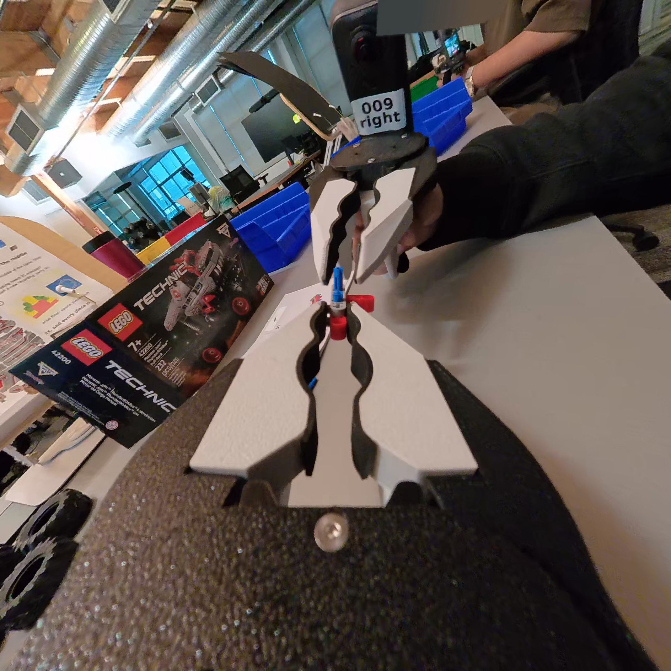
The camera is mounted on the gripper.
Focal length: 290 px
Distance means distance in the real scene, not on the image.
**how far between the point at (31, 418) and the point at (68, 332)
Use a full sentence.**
distance from the point at (31, 418) to the point at (68, 332) is roughly 13.4 centimeters

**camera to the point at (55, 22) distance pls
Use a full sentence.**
The distance between the lens and the point at (55, 22) is 350.2 centimeters.

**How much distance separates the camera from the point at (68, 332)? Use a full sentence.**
The z-distance from the camera to the point at (68, 332) is 27.4 centimeters.

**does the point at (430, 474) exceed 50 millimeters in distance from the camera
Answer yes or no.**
Yes.

